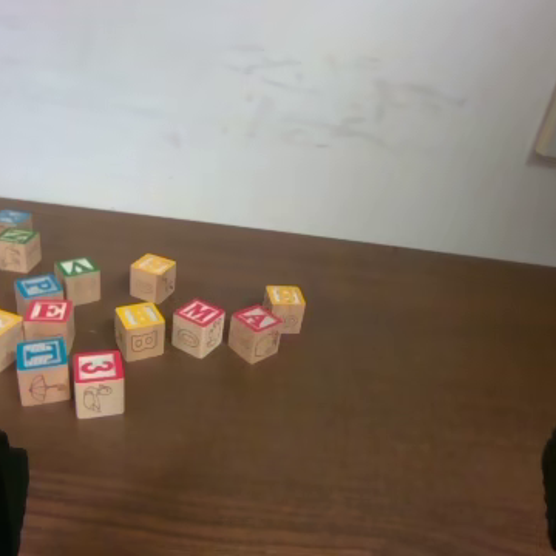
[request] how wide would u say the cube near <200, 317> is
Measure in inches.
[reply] 1.6 inches
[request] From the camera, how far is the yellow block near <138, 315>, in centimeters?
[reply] 38.3 centimeters
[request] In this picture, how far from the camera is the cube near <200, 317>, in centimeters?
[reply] 39.2 centimeters
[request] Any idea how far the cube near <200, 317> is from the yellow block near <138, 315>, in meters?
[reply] 0.047 meters
